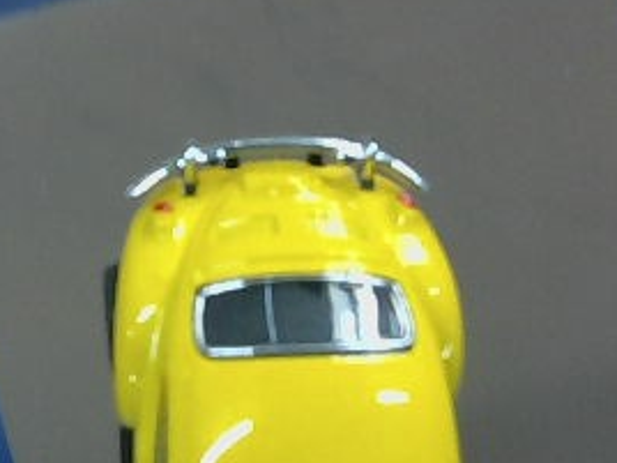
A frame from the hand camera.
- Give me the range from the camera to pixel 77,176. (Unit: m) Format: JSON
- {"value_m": 0.326}
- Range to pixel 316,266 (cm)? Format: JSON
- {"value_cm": 13.3}
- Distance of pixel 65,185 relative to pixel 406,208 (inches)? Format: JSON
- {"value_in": 7.9}
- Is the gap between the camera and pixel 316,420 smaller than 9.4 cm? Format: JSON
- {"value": false}
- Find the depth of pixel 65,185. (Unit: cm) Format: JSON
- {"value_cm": 32.6}
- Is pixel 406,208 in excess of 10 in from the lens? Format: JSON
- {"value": false}
